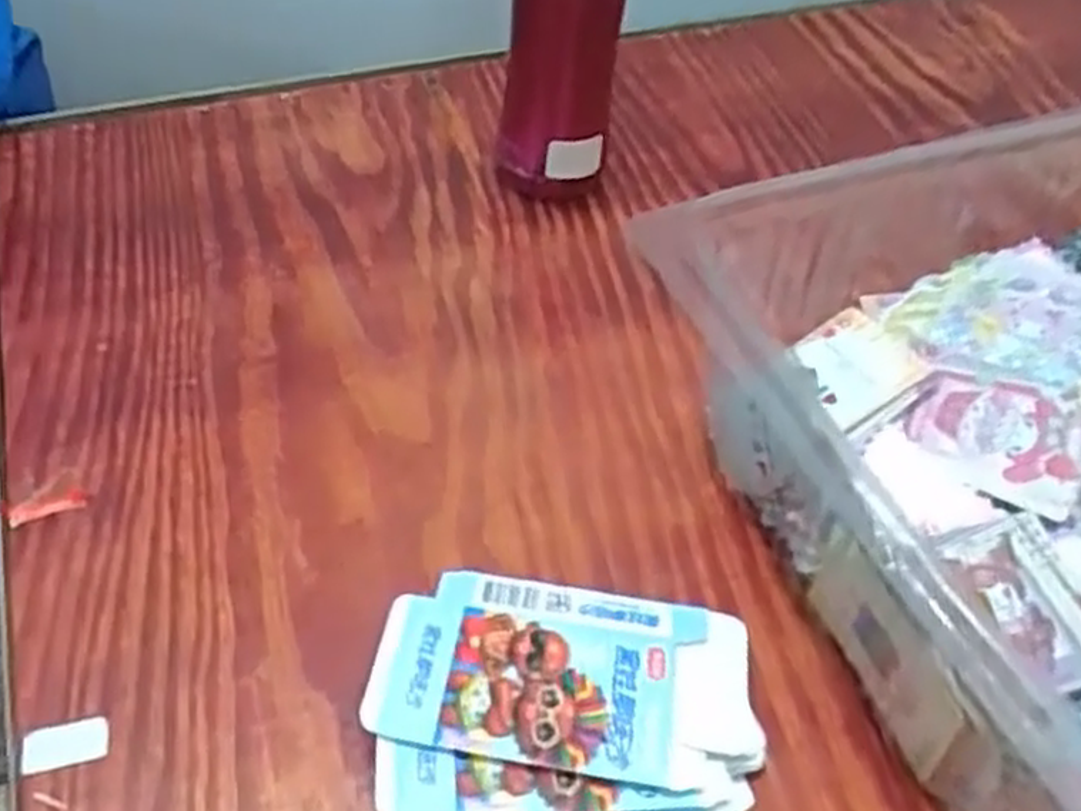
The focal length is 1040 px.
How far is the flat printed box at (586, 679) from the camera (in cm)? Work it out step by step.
Edges: (369, 672), (765, 737)
True span ≈ 16.5 cm
Span in pixels = √((765 − 369)² + (737 − 672)²) = 401 px
Depth = focal length × true span / span in pixels = 1040 × 16.5 / 401 = 42.8 cm
